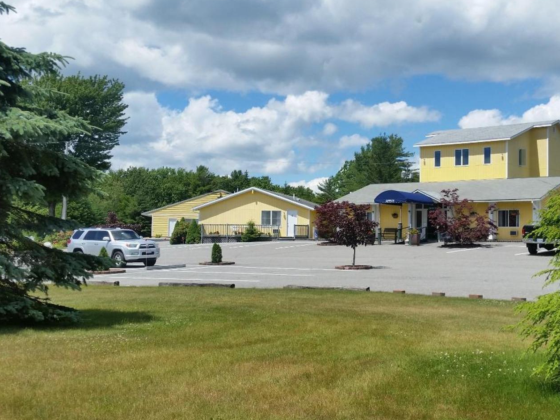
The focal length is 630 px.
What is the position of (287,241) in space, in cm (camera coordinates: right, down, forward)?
(61, 244, 4974)

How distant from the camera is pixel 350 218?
27.0 meters

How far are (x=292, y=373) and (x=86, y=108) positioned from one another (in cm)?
6265

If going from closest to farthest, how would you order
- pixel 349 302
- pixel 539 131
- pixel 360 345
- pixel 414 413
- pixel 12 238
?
pixel 414 413
pixel 360 345
pixel 12 238
pixel 349 302
pixel 539 131

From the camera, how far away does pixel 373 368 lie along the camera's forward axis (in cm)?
750

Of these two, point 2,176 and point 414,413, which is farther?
point 2,176

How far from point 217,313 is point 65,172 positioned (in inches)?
150

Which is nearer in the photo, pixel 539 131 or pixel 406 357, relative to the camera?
pixel 406 357

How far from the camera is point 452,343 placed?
29.6 feet

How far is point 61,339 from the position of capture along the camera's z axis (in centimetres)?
954

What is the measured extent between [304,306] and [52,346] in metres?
5.78

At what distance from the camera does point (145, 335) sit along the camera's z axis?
9.84 metres

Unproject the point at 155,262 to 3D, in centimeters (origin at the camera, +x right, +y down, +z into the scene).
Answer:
(-582, 250, 3054)

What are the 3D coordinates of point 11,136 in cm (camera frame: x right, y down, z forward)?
(-383, -106, 948)

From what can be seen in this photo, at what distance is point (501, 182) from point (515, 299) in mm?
32804

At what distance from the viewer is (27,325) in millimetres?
10888

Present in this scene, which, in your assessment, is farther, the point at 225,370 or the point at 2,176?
the point at 2,176

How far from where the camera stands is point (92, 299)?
601 inches

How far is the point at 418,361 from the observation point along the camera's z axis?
783cm

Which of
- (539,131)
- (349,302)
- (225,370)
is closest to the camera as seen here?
(225,370)

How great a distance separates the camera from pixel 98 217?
208 ft

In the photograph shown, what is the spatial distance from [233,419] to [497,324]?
6.80 metres

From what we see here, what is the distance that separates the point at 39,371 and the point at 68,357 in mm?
798
